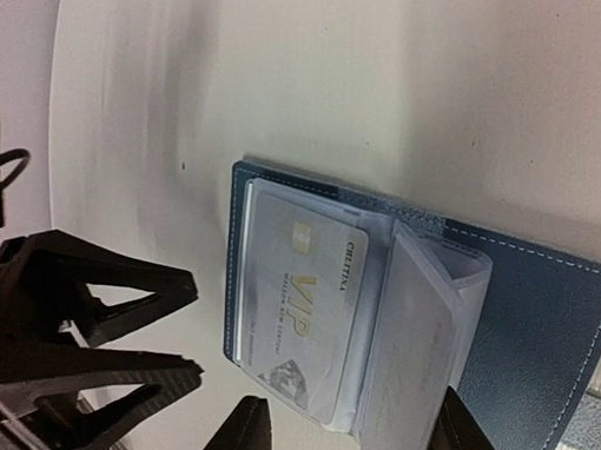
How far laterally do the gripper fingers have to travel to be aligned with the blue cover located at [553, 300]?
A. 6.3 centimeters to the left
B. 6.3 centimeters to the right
B. 6.3 centimeters to the right
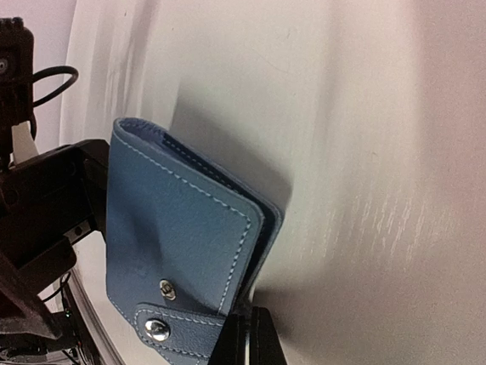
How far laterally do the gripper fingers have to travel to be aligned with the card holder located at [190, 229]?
1.6 centimeters to the left.
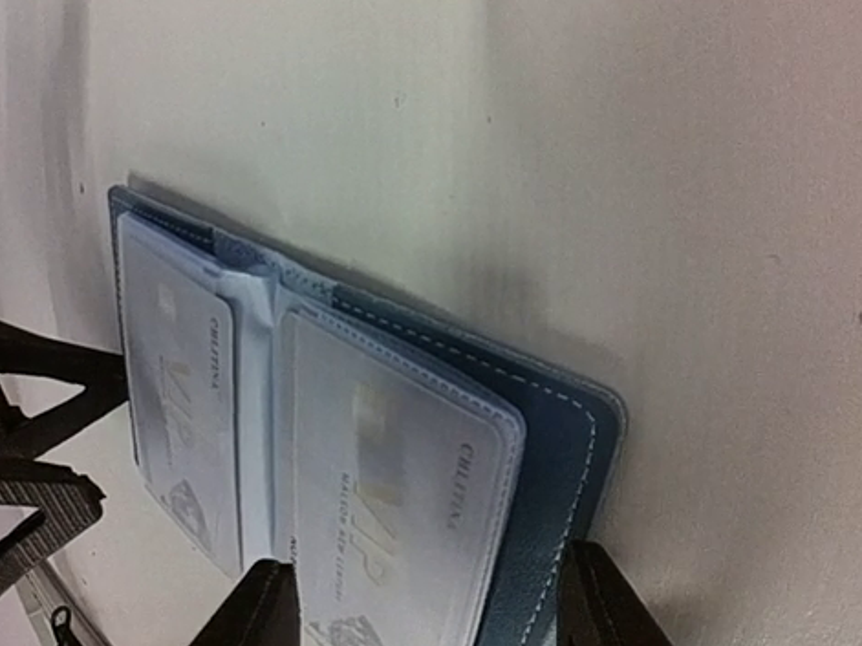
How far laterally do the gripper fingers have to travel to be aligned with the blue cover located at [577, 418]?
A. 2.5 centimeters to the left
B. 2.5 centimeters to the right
B. 2.5 centimeters to the right
